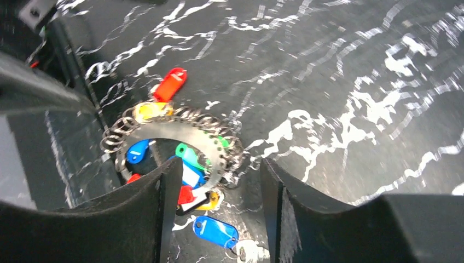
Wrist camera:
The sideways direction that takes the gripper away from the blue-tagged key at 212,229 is right.
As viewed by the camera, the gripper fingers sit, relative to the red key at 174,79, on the right.
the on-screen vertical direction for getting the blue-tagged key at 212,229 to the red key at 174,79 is up
